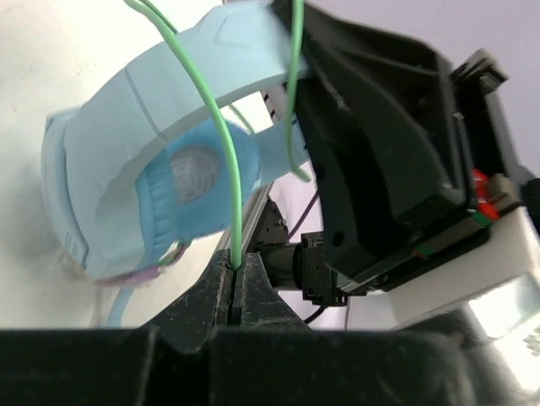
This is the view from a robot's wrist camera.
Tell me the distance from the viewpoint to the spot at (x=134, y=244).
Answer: 21.3 centimetres
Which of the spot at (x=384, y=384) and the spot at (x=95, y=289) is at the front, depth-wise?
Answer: the spot at (x=384, y=384)
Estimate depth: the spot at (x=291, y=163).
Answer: 31.0 centimetres
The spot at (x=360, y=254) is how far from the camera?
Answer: 15.3 centimetres
